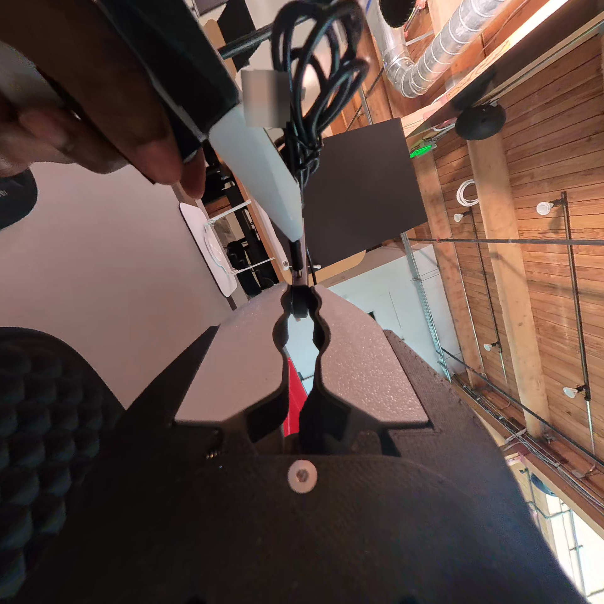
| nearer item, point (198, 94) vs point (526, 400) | Point (198, 94) |
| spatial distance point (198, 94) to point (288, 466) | 9.3 centimetres |
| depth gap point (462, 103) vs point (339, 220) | 148.6 centimetres |
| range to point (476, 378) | 498.0 centimetres |
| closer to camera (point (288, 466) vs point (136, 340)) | Point (288, 466) |
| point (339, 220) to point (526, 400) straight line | 462.5 centimetres |
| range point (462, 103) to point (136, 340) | 294.7 centimetres |
